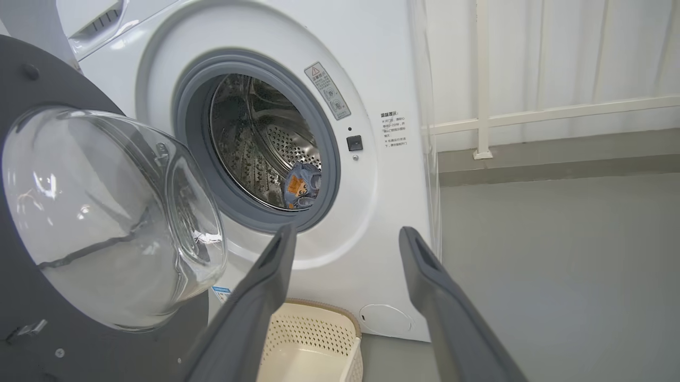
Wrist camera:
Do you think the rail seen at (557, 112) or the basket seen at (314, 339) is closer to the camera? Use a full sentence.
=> Between the rail seen at (557, 112) and the basket seen at (314, 339), the one that comes first in depth is the basket.
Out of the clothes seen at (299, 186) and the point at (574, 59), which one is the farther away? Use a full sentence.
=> Checking the clothes seen at (299, 186) against the point at (574, 59), the farther from the camera turns out to be the point at (574, 59).
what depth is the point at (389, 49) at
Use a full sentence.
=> The distance from the camera to the point at (389, 49) is 304 mm.
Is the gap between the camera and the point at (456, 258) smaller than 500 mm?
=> no
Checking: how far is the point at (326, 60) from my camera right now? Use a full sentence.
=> From where the picture was taken, the point at (326, 60) is about 340 mm away.
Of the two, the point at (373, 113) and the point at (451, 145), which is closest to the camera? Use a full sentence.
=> Comparing how far the point at (373, 113) and the point at (451, 145) are from the camera, the nearer is the point at (373, 113).
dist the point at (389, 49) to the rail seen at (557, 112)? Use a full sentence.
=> The direct distance between the point at (389, 49) and the rail seen at (557, 112) works out to 1076 mm.
